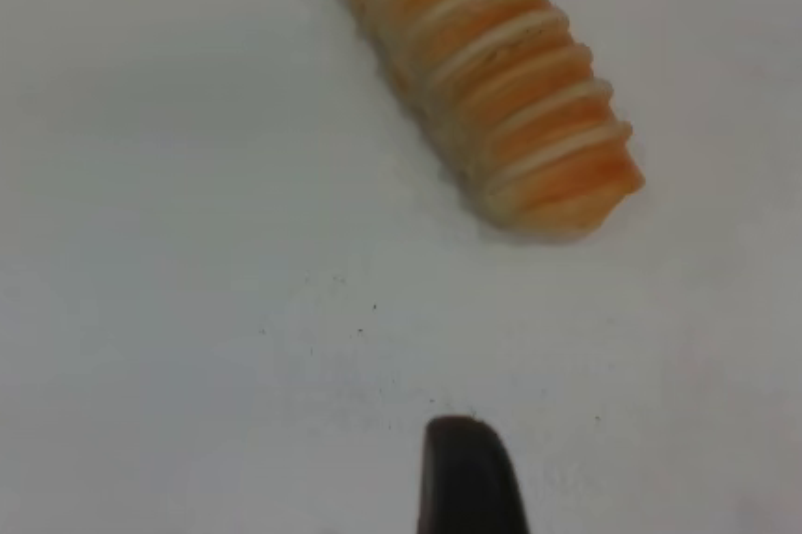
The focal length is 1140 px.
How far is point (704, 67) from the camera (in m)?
0.450
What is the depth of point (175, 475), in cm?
39.1
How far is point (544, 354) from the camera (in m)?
0.413
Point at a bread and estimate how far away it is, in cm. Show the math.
Pixel: (484, 58)
Edge pixels: (410, 109), (563, 13)
Size in the image = √((563 − 410)² + (109 − 13)²) = 181 px
Actual size ≈ 6.4 cm
Depth = focal length × actual size ÷ size in the image = 1140 × 6.4 ÷ 181 = 40.3 cm
